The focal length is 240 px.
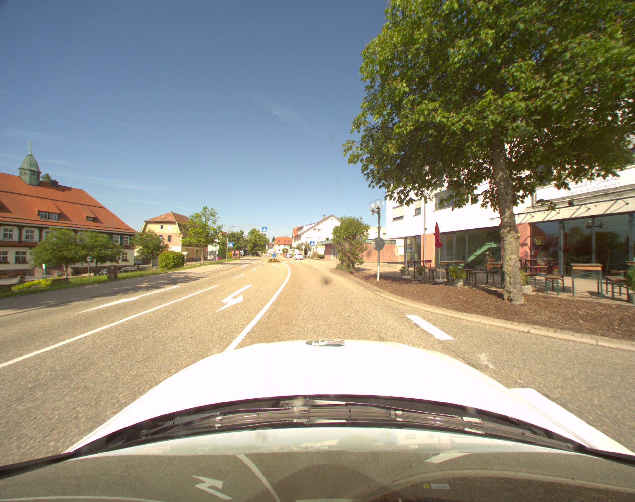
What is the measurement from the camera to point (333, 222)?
7072cm

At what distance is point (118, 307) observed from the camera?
670 cm

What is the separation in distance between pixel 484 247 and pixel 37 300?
25.6 metres

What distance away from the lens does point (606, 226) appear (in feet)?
40.8

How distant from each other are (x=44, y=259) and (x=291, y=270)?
4007 cm

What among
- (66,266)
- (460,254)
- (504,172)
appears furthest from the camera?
(66,266)

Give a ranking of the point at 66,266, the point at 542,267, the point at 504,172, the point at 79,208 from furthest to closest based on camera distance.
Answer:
1. the point at 79,208
2. the point at 66,266
3. the point at 542,267
4. the point at 504,172

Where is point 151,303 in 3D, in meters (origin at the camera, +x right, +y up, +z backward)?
(-5.07, -1.57, -7.05)

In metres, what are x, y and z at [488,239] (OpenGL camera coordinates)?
(13.64, 0.84, -19.45)

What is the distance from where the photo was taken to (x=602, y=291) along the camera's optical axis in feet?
21.1

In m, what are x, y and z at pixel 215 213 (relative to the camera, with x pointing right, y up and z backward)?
(-12.06, 4.06, -26.94)

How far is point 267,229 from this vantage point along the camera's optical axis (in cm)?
4128

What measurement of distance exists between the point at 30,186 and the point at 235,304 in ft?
203

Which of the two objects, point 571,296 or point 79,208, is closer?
point 571,296

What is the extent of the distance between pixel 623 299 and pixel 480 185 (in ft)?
12.5

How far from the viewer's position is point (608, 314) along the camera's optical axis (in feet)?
14.9

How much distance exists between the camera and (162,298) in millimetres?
7885

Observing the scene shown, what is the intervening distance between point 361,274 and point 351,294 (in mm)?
5441

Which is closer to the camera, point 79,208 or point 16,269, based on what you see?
point 16,269

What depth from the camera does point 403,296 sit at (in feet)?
24.9

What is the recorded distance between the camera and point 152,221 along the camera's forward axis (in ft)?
207

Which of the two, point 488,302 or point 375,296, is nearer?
point 488,302

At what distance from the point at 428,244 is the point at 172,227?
218 feet
